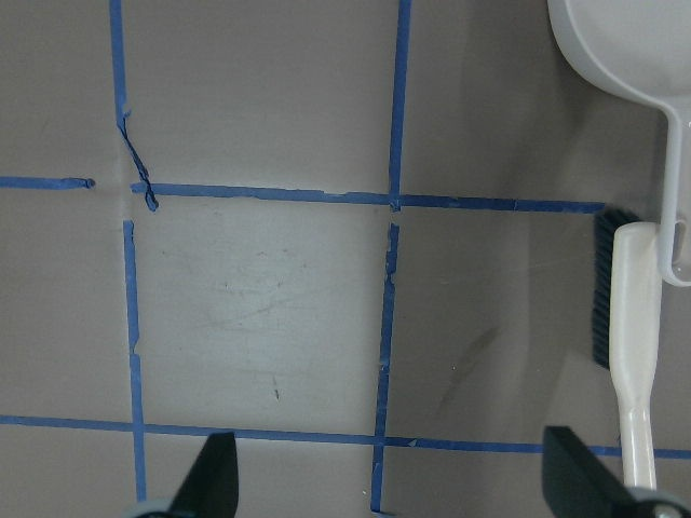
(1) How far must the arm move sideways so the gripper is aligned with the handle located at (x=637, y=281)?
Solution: 8.5 inches to the right
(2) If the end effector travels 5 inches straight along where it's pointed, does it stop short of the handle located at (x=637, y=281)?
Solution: Yes
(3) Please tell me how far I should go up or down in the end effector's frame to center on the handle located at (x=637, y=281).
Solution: 0.6 inches up
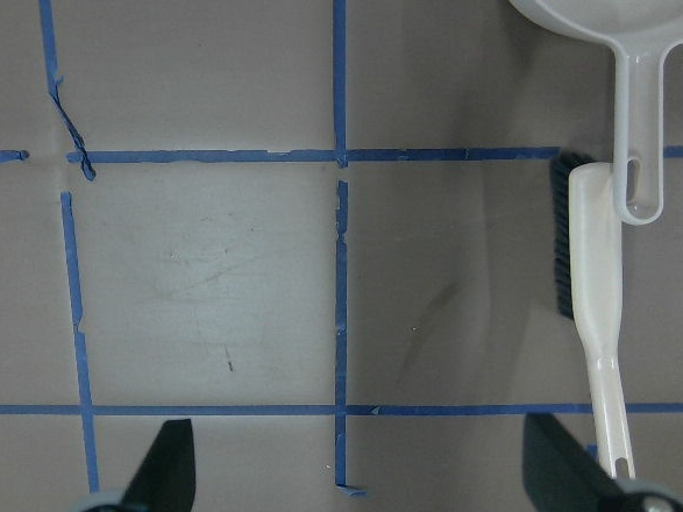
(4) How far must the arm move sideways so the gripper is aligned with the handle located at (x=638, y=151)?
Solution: 8.5 inches to the right
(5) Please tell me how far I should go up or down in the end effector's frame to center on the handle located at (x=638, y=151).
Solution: 3.6 inches up
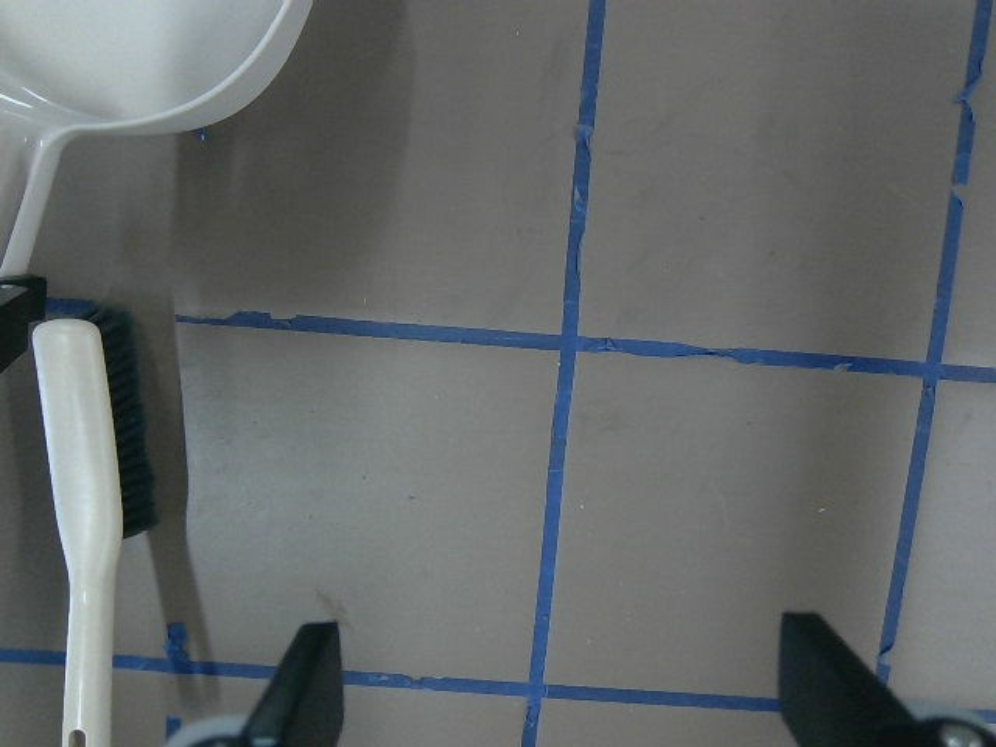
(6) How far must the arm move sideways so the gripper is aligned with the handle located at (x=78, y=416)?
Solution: 9.9 inches to the left
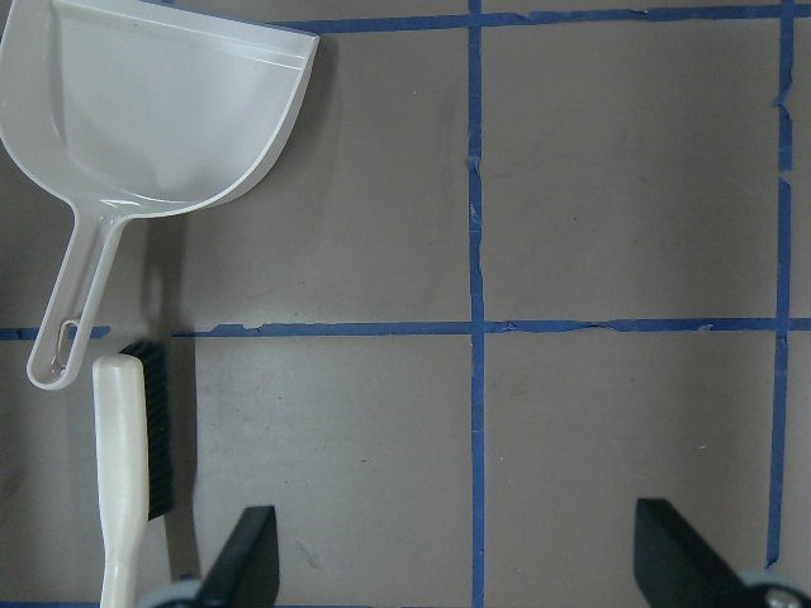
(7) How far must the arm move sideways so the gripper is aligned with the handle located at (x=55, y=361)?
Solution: 10.0 inches to the left
